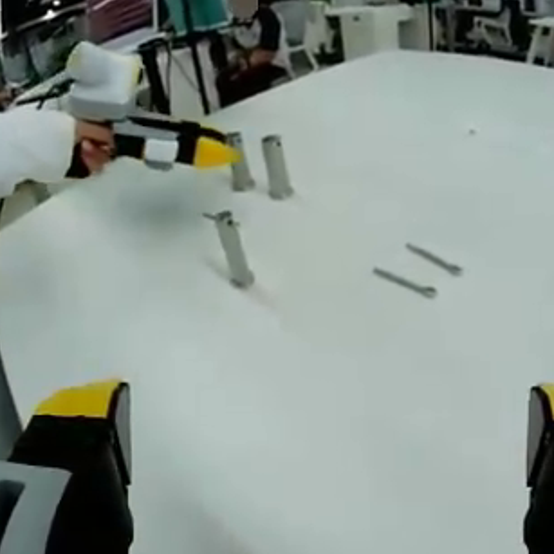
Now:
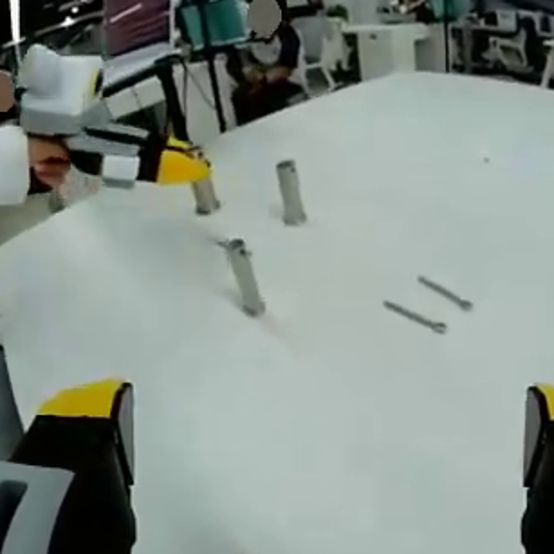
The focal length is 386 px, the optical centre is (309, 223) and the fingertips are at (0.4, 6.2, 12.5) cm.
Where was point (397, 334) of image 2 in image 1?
[386, 301]
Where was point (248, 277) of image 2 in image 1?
[236, 248]
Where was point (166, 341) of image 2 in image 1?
[157, 317]
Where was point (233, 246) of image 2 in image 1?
[221, 217]
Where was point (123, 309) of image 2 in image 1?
[114, 288]
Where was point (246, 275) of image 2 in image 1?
[234, 246]
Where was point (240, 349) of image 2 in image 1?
[230, 323]
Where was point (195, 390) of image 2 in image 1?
[187, 365]
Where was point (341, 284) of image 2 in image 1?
[329, 254]
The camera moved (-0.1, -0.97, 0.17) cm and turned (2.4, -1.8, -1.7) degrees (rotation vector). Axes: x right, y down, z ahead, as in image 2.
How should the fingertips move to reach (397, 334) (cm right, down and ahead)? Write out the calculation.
Same point in image 1: (386, 301)
Lens distortion: too large to triangulate
Depth by eye ≈ 25.7 cm
Right of the camera ≈ 6.2 cm
Down from the camera ≈ 7.8 cm
Offset = (right, down, depth) - fingertips = (6.2, 7.8, 25.7) - (0.4, 6.2, 12.5) = (5.8, 1.6, 13.2) cm
Is that point where the fingertips would close? no
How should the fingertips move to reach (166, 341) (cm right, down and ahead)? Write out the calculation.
Same point in image 1: (157, 317)
Lens distortion: too large to triangulate
Depth by eye ≈ 27.5 cm
Right of the camera ≈ -11.1 cm
Down from the camera ≈ 9.2 cm
Offset = (right, down, depth) - fingertips = (-11.1, 9.2, 27.5) - (0.4, 6.2, 12.5) = (-11.5, 3.0, 15.0) cm
Is that point where the fingertips would close? no
